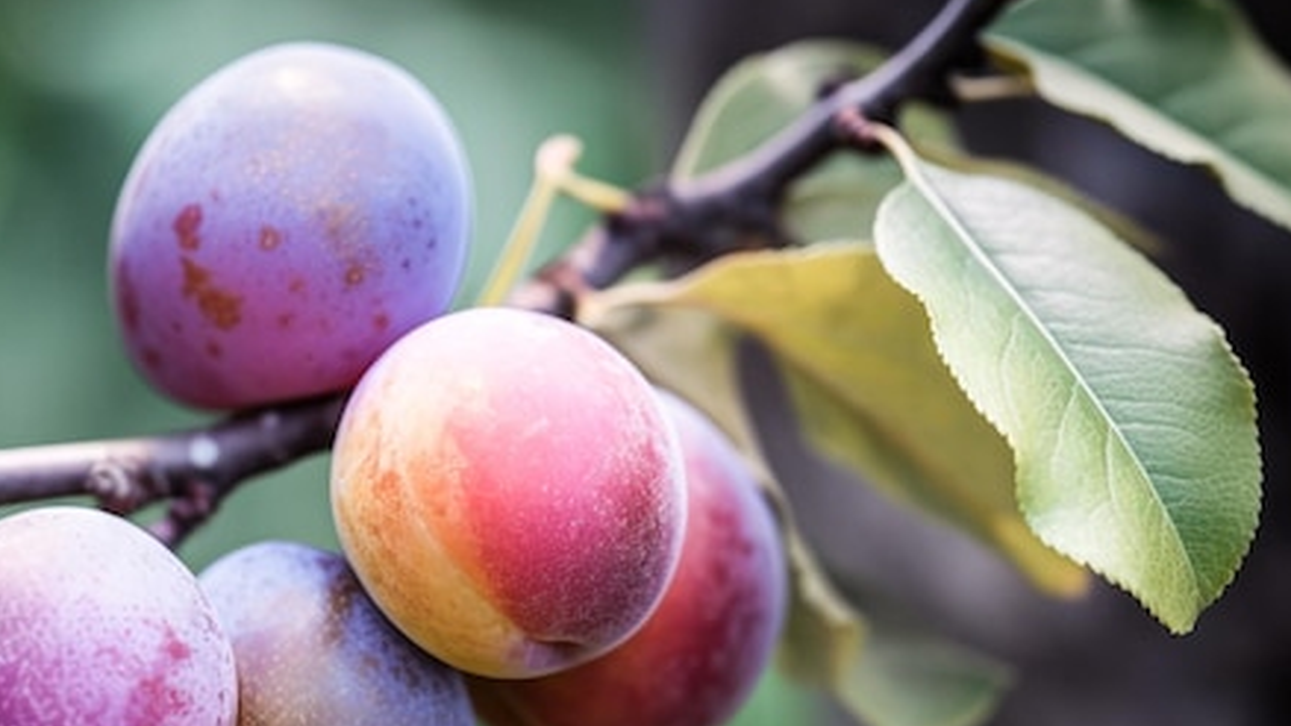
(1) Camera-to-yellow-green leaf at x=874, y=386 range?
Solution: 31.2 centimetres
